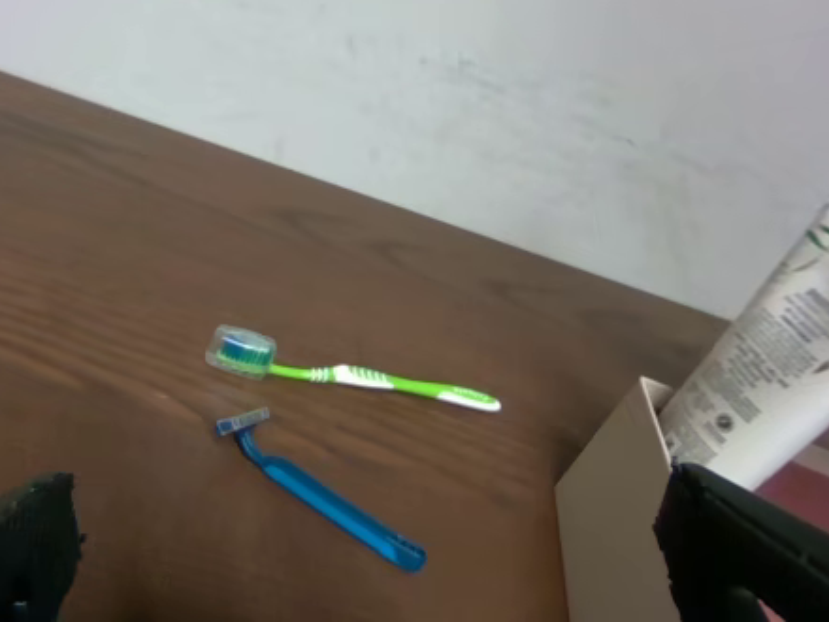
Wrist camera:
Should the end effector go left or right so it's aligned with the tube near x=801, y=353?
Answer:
right
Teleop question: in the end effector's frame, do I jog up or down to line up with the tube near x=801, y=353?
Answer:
down
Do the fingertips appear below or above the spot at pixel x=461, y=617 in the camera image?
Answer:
above
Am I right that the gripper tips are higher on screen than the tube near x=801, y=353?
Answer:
no
